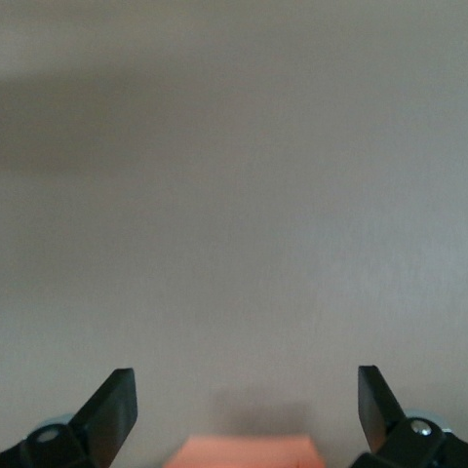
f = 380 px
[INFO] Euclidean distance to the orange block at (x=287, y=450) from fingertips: 7 cm
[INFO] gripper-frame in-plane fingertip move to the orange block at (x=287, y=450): right: 2 cm / down: 6 cm
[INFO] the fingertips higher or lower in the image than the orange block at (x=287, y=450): higher
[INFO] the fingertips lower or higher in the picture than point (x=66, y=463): higher
